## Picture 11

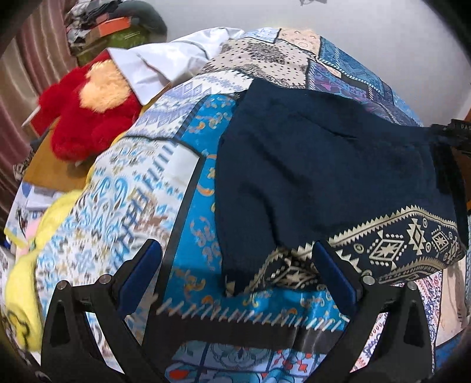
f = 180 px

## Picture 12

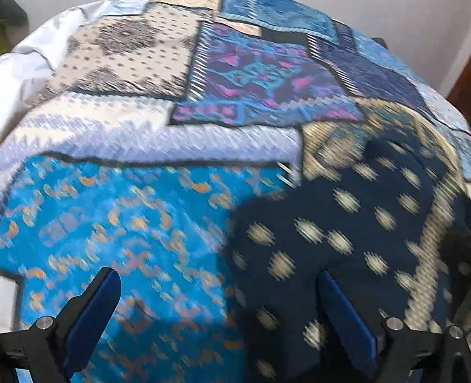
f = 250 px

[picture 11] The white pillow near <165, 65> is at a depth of 0.293 m.
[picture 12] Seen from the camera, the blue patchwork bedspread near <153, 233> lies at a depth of 0.199 m.
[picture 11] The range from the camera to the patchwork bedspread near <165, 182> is 0.142 m.
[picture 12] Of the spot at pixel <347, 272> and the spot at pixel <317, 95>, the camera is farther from the spot at pixel <317, 95>.
